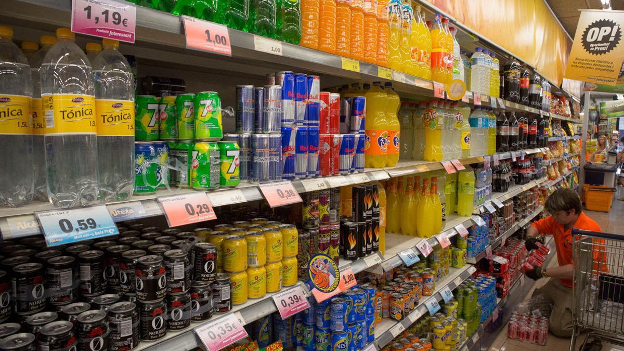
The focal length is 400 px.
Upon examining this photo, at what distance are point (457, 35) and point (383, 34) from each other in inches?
62.0

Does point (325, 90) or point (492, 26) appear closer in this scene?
point (325, 90)

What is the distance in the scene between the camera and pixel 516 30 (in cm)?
473

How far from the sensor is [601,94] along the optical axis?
65.5 feet

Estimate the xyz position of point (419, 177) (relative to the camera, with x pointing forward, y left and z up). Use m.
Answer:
(2.89, -0.77, -0.01)

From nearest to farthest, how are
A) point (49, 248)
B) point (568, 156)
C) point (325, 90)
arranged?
point (49, 248)
point (325, 90)
point (568, 156)

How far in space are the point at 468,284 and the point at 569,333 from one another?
1.24m

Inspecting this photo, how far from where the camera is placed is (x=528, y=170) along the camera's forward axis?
16.0 ft

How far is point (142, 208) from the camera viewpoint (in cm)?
112

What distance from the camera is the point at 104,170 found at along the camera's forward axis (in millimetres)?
1221

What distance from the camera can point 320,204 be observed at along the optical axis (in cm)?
184

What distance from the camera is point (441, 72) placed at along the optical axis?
9.00ft

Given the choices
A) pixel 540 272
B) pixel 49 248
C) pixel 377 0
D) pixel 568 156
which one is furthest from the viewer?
pixel 568 156

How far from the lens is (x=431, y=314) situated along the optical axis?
2695 millimetres

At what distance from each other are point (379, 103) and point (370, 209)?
642 millimetres

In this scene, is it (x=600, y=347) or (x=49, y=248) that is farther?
(x=600, y=347)

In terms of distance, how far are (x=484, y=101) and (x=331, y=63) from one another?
1.93 meters

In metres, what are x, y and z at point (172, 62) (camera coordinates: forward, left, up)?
(1.78, 0.62, 0.50)

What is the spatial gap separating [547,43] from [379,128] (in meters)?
5.73

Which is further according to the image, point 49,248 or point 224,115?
point 224,115

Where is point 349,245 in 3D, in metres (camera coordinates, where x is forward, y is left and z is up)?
(2.01, -0.19, -0.35)

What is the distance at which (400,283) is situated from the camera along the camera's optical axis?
103 inches

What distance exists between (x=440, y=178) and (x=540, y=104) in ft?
9.41
